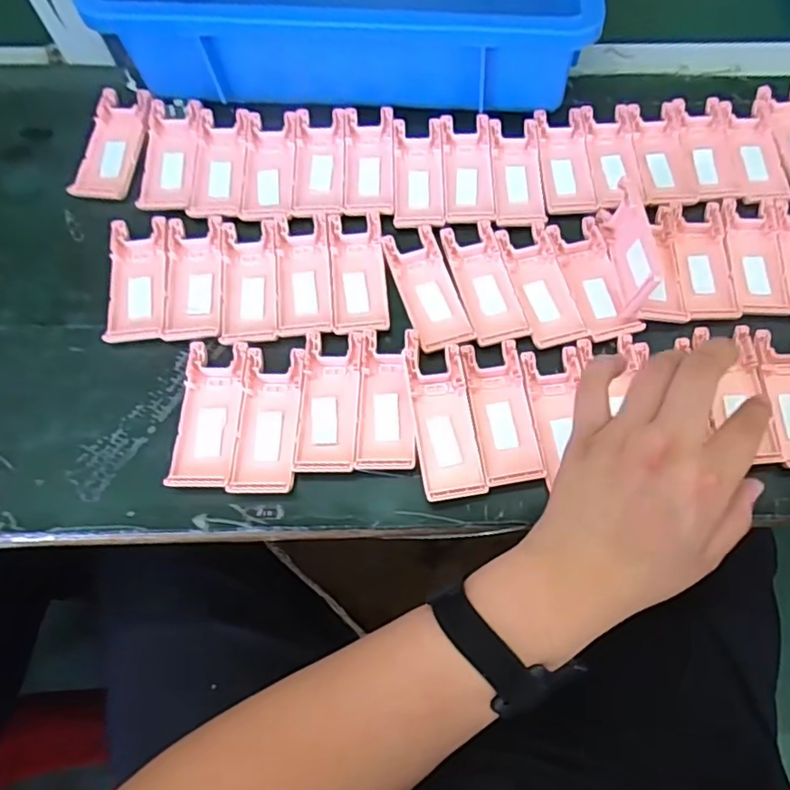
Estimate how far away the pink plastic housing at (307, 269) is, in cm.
44.8
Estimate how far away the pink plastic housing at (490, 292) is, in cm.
45.1
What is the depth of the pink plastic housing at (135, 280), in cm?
44.5
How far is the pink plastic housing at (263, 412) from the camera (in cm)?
40.5
